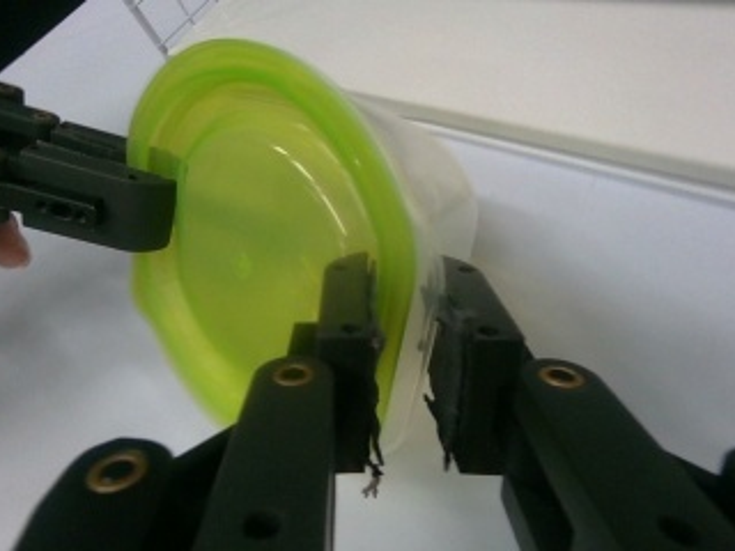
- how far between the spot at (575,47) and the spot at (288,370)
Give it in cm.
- My estimate is 19.6cm.
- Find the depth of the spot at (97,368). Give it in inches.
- I'd say 8.2in.
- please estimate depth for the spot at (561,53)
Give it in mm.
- The camera is 207mm from the spot at (561,53).
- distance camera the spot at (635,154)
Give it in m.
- Somewhere near 0.173m.
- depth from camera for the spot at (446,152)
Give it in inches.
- Somewhere near 8.3in.
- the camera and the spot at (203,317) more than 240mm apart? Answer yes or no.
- No.
